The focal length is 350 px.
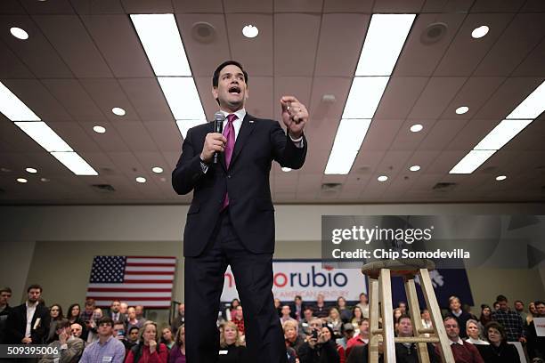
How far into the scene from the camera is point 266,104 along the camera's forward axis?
18.2ft

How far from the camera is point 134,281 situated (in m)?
8.69

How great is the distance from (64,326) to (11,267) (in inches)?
209

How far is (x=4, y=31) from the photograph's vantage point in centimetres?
414

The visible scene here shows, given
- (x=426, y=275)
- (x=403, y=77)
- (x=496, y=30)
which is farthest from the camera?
(x=403, y=77)

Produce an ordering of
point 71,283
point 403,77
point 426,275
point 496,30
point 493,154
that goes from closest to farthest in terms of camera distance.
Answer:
point 426,275, point 496,30, point 403,77, point 493,154, point 71,283

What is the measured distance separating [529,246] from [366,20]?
7958 mm

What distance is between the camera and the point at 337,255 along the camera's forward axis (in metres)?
8.79

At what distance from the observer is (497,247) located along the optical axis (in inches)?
344

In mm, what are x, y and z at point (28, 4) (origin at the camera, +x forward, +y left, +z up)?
(3766, 2610, 1904)

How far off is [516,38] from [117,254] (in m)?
9.25

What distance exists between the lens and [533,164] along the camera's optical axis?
24.4ft

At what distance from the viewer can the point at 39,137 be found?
21.0 ft

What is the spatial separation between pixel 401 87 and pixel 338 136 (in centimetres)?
159

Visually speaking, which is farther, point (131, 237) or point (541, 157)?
point (131, 237)

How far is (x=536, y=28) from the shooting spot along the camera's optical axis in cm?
409

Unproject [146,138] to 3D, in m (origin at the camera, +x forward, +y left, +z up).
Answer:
(6.44, 2.31, 0.79)

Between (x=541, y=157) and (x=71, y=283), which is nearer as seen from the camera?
(x=541, y=157)

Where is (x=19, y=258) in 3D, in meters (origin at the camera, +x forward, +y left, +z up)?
(9.15, 6.60, -2.01)

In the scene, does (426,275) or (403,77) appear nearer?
(426,275)

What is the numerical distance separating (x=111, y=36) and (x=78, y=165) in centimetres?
424

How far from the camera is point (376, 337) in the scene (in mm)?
2010

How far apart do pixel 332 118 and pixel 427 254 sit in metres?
2.89
